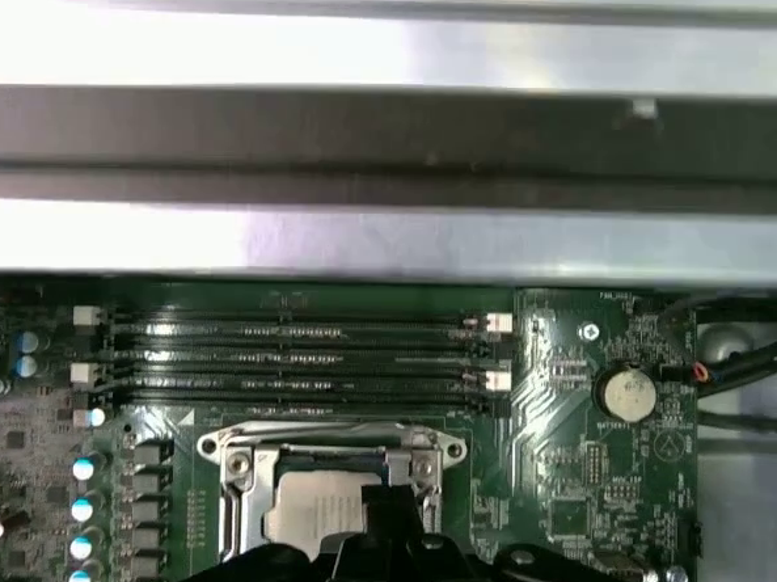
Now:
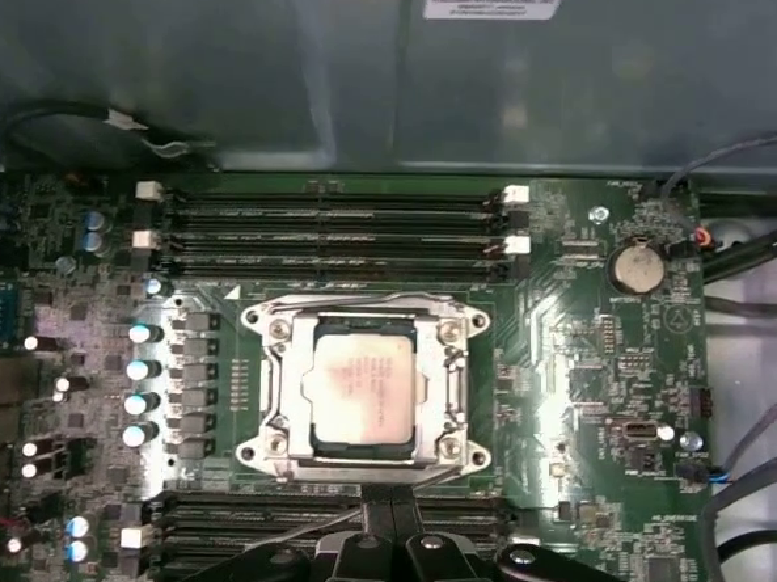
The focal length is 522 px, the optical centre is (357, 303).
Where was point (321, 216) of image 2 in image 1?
[283, 336]
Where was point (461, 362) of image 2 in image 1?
[435, 499]
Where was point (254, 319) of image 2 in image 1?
[211, 447]
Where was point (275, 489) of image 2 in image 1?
out of view
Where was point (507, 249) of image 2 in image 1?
[488, 384]
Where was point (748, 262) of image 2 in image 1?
[746, 377]
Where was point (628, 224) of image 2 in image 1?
[620, 342]
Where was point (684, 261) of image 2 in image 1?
[678, 383]
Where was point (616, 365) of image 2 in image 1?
[601, 495]
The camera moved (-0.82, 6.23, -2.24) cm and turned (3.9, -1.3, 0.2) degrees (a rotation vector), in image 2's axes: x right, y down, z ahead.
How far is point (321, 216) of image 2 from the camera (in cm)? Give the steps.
Match in image 1: (283, 336)
Lens distortion: small
Without the rotation = (283, 336) rotated by (-3.9, 1.3, -0.2) degrees = (295, 372)
Disparity in y = 372 - 216 = 156 px
Pixels from centre = 372 - 303 = 69 px
Depth = (focal length * move down - pixels from centre * move ahead) / disparity = (522 * 6.23 - 69 * (-2.24)) / 156 = (3252.06 - (-154.56)) / 156 = 3406.62 / 156 = 21.8 cm
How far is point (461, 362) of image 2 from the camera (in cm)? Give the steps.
Match in image 1: (435, 499)
Lens distortion: small
Without the rotation = (435, 499) rotated by (-3.9, 1.3, -0.2) degrees = (450, 541)
Disparity in y = 541 - 362 = 179 px
Pixels from centre = 541 - 303 = 238 px
Depth = (focal length * move down - pixels from centre * move ahead) / disparity = (522 * 6.23 - 238 * (-2.24)) / 179 = (3252.06 - (-533.12)) / 179 = 3785.18 / 179 = 21.1 cm
